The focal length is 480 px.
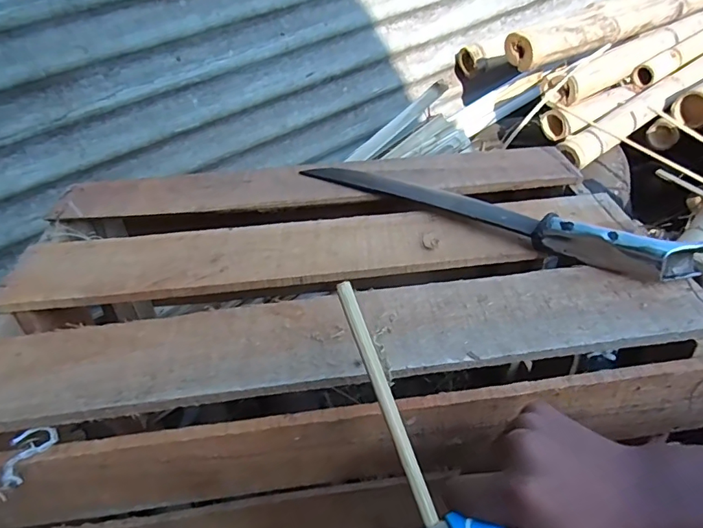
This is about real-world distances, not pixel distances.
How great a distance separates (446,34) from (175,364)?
105.3 cm

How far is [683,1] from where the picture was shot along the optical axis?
107.9cm

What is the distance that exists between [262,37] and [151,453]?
815 mm

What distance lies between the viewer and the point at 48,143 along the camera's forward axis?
2.764 feet

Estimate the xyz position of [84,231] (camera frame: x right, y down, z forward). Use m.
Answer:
(-0.285, -0.035, 0.545)

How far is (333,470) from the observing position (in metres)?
0.373

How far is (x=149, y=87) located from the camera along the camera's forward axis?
865 millimetres

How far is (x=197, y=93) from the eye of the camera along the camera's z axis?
0.923m

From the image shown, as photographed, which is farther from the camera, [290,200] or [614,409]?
[290,200]

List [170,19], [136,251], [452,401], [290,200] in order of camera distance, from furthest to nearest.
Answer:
[170,19]
[290,200]
[136,251]
[452,401]

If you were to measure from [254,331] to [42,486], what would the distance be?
169mm

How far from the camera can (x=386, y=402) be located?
0.887ft

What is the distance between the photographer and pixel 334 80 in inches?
41.06

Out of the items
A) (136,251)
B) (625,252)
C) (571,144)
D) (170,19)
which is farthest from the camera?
(170,19)

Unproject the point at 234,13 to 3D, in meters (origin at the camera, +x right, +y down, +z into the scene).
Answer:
(-0.211, -0.457, 0.902)

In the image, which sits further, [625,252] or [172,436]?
[625,252]

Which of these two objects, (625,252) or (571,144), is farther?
(571,144)

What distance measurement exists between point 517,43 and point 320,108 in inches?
16.65

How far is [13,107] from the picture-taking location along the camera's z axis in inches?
31.78

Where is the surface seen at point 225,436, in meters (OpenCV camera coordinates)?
(-0.084, 0.116, 0.333)

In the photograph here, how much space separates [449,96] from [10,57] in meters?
0.892

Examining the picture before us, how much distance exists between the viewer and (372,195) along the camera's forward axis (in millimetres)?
521

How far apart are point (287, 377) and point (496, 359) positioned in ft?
0.480
